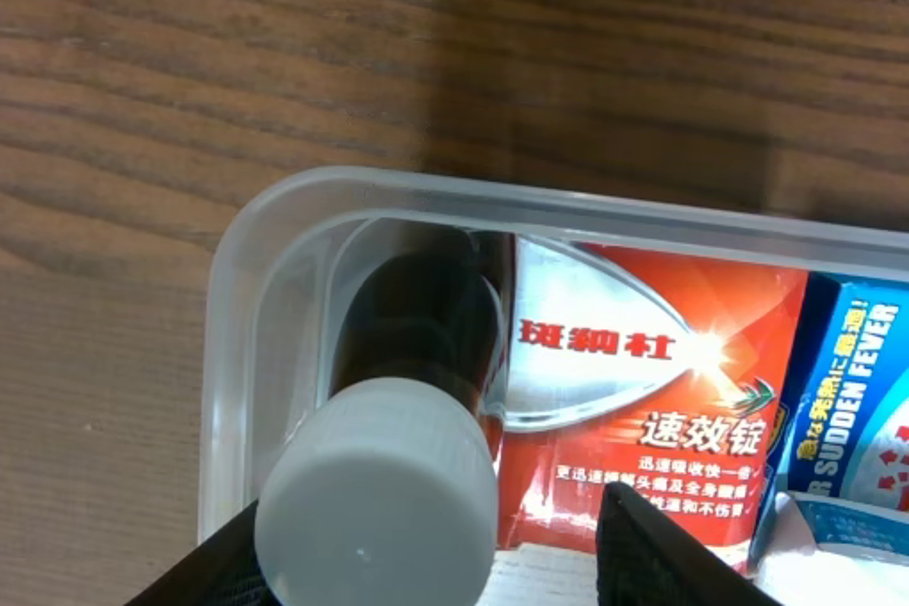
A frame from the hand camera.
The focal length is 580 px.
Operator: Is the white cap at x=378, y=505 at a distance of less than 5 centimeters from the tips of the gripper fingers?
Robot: yes
